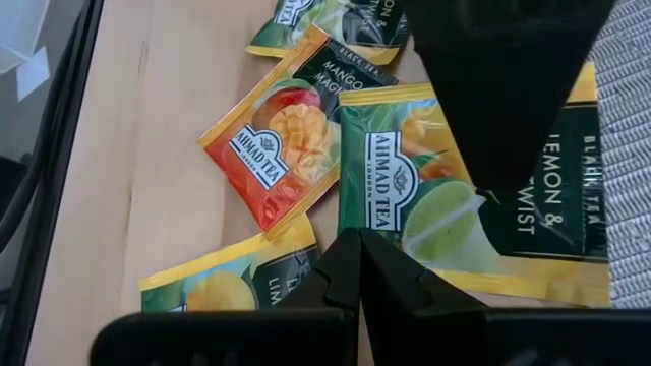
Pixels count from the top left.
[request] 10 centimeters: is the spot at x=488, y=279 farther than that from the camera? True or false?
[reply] false
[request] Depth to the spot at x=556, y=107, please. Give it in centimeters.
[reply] I'd estimate 6.4 centimeters.
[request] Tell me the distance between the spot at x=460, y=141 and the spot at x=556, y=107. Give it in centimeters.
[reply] Straight line: 1.9 centimeters.
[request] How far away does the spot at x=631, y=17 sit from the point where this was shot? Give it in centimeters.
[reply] About 9.5 centimeters from the camera.
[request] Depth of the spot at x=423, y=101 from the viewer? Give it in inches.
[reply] About 4.1 inches.
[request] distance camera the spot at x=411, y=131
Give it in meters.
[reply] Approximately 0.103 meters.
